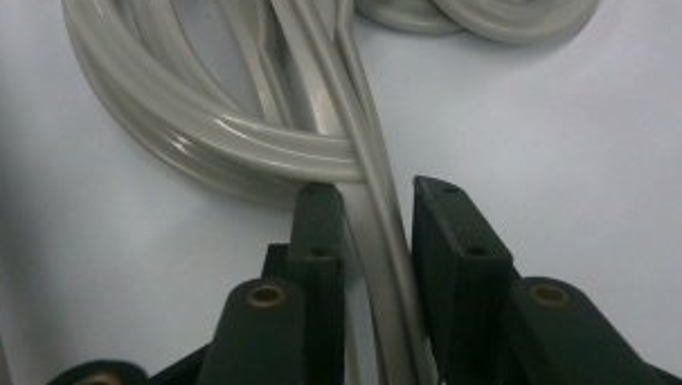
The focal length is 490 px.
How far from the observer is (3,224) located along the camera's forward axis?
5.14 inches

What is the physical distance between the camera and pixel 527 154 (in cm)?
13.8

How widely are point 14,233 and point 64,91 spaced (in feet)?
0.135

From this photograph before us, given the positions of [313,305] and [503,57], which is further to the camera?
[503,57]

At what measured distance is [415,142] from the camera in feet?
0.451

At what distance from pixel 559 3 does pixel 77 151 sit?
14.3cm

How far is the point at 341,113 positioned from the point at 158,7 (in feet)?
0.158

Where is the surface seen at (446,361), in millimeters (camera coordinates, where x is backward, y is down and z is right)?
(-78, 27, 17)

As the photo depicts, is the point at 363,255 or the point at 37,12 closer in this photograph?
the point at 363,255

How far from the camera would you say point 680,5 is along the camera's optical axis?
14.7 cm

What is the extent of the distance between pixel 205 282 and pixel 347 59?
0.226ft

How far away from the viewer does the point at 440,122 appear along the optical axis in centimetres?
13.9

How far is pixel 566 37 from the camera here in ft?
0.472

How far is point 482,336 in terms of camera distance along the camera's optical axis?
76 mm

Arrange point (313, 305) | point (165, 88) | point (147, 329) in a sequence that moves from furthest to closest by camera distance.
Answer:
1. point (147, 329)
2. point (165, 88)
3. point (313, 305)

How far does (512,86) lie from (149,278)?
11.4cm

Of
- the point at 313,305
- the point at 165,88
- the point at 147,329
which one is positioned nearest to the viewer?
the point at 313,305

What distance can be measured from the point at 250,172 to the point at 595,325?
0.071 meters

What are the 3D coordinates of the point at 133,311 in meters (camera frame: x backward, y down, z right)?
(-0.128, 0.031, -0.054)

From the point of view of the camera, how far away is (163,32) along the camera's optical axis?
0.106 m

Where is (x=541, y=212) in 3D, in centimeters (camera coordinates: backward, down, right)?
(-13.5, 0.6, 5.5)

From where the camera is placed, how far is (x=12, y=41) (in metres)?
0.139

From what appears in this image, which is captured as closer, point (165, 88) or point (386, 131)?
point (165, 88)
